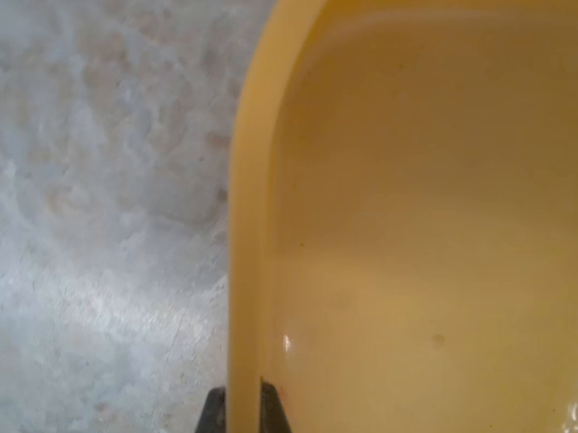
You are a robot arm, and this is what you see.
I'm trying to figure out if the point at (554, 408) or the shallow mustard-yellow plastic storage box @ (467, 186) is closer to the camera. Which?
The shallow mustard-yellow plastic storage box @ (467, 186)
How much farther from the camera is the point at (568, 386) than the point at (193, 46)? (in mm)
~46 millimeters
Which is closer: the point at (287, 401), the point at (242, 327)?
The point at (242, 327)
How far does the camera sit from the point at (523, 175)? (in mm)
~129 millimeters
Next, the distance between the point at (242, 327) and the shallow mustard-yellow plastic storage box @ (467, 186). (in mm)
~92 millimeters
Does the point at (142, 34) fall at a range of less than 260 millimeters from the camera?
Yes
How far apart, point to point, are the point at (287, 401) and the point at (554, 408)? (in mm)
~102 millimeters
